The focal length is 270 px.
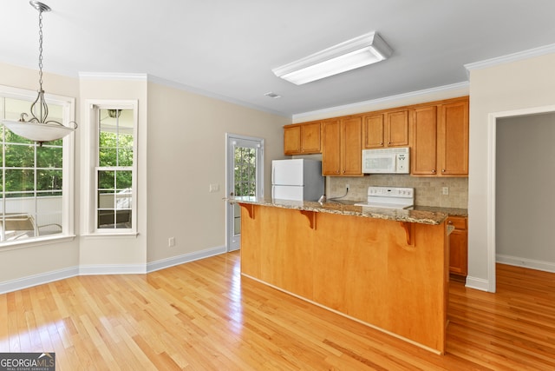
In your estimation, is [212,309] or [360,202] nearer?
[212,309]

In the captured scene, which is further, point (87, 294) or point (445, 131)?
point (445, 131)

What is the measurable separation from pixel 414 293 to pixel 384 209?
68 cm

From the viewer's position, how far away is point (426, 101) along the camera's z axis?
4.20 metres

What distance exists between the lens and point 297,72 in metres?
3.23

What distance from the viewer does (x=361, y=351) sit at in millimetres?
2045

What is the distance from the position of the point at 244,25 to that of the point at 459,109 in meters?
2.98

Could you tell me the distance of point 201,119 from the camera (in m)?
4.30

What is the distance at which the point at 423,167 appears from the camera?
393cm

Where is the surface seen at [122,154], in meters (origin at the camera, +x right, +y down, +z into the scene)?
(-2.12, -0.43, 3.71)

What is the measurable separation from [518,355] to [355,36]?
292 cm

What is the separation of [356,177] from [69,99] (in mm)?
4478

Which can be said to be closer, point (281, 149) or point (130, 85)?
point (130, 85)

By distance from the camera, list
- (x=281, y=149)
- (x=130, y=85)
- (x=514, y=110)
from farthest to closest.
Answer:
(x=281, y=149) > (x=130, y=85) > (x=514, y=110)

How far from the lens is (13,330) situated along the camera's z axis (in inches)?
90.9

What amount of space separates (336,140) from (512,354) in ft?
11.9

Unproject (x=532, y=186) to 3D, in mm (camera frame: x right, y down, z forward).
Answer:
(3667, 12, 3906)

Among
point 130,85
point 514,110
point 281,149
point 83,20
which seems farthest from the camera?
point 281,149

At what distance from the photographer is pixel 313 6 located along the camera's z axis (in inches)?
84.3

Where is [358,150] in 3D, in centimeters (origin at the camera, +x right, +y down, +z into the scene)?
(138, -59, 462)

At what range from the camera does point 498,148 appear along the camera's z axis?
413 centimetres

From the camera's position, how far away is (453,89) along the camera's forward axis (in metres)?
3.96

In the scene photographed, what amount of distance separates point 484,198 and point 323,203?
6.61ft
